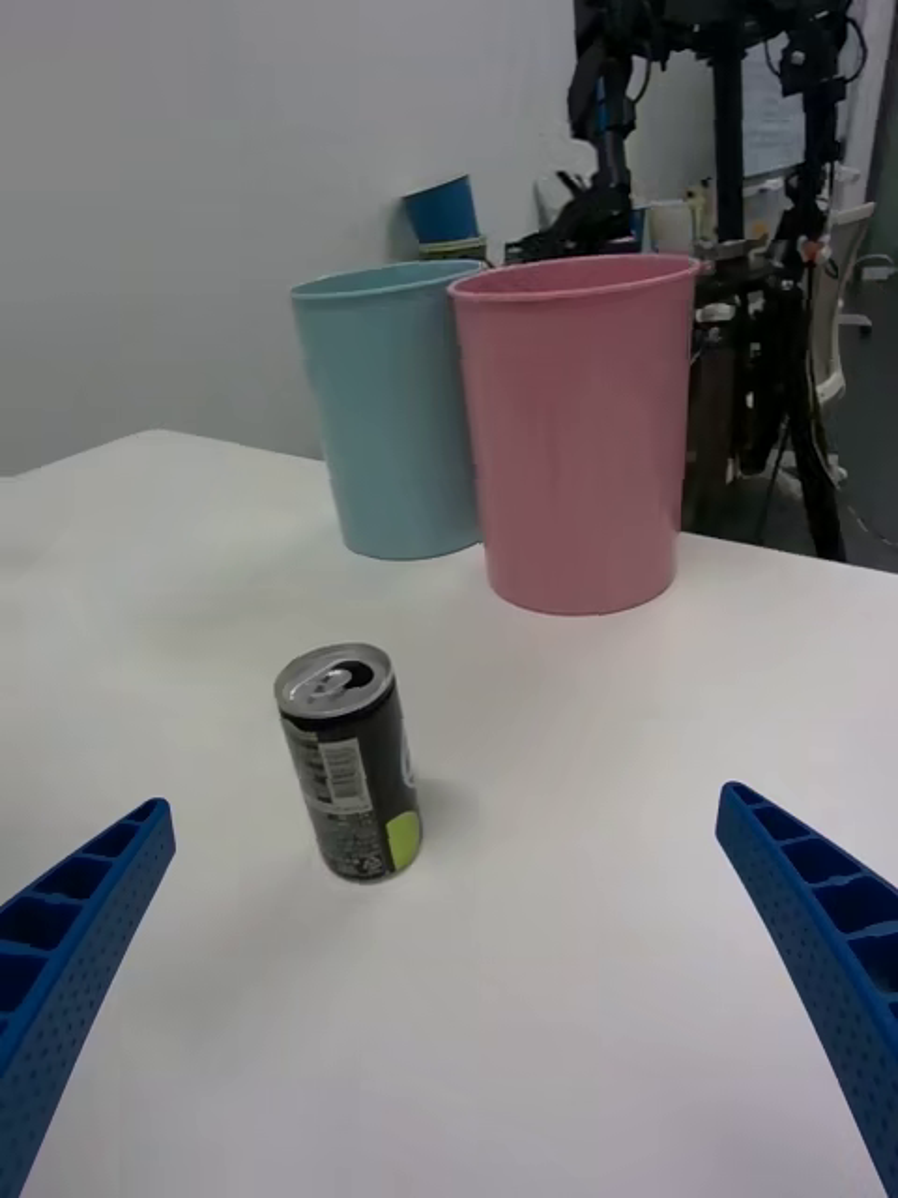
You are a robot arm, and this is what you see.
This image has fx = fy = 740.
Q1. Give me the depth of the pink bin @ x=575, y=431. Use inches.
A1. About 18.1 in

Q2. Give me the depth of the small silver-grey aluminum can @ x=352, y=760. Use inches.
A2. About 12.2 in

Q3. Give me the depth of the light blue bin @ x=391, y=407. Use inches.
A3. About 22.4 in

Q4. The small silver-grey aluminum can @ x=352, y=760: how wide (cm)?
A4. About 5.0 cm

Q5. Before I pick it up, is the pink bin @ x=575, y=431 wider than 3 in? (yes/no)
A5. Yes

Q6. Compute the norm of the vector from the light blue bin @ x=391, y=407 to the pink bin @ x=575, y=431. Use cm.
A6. About 16.9 cm

